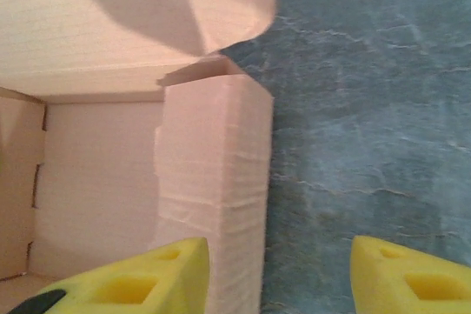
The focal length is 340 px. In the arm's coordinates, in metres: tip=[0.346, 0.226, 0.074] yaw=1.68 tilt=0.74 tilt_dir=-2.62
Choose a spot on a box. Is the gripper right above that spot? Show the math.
Box: at (134, 131)
Spot straight below the gripper: (324, 232)
Gap right in the picture ≈ -0.100 m
Gap up in the picture ≈ 0.049 m
Picture right, in the arm's axes = (cos(yaw), sin(yaw)) = (cos(1.68), sin(1.68)) = (-0.109, 0.994)
Picture up, in the arm's axes = (-sin(yaw), cos(yaw)) = (-0.994, -0.109)
Move = gap right × picture right + gap up × picture up = -0.100 × (-0.109, 0.994) + 0.049 × (-0.994, -0.109) = (-0.038, -0.105) m
Target = tip + move = (0.346, 0.226) + (-0.038, -0.105) = (0.308, 0.121) m
Distance to move = √((-0.038)² + (-0.105)²) = 0.112 m
Lined up (within 0.02 m)? 0.112 ≥ 0.02, so no
